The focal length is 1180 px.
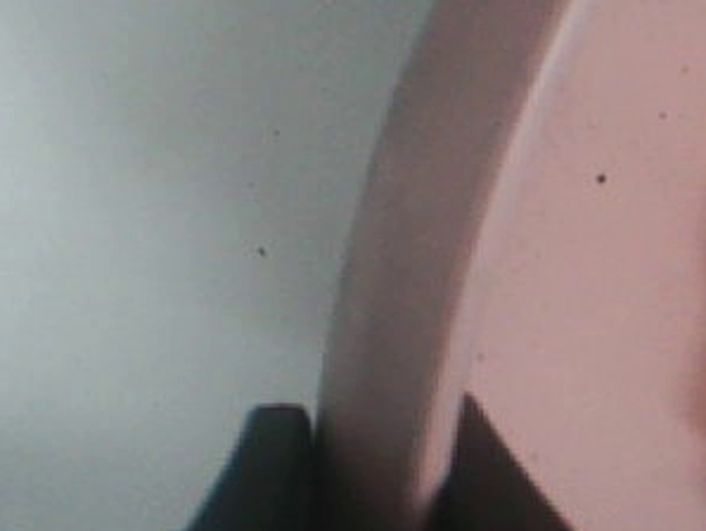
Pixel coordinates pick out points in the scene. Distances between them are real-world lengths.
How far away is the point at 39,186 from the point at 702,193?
0.452 ft

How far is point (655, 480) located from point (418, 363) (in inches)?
2.93

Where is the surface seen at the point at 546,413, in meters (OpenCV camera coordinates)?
(0.022, 0.017, 0.137)

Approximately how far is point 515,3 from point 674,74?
2.27 inches

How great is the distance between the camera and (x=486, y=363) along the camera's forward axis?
0.421 feet

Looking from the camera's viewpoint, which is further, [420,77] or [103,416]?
[103,416]

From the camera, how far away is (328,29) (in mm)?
274

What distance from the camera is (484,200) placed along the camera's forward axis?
0.282 feet

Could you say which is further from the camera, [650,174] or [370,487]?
[650,174]

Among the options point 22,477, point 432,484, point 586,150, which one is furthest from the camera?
point 22,477

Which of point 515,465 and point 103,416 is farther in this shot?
point 103,416

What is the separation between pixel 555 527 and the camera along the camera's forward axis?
0.317ft

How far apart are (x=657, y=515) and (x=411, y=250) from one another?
7.7 cm

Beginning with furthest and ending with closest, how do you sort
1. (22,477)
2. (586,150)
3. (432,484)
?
(22,477)
(586,150)
(432,484)

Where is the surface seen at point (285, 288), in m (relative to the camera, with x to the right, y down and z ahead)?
(-0.016, 0.005, 0.284)

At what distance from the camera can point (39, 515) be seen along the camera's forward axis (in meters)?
0.255

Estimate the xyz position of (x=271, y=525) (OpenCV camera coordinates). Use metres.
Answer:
(-0.006, 0.020, 0.092)

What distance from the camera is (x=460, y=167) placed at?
8.9 cm

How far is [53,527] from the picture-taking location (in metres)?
0.258

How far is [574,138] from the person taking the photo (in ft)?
0.436

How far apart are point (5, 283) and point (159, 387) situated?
1.81 inches

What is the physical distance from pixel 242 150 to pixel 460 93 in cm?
17.8

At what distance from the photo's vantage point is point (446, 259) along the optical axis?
0.088 metres
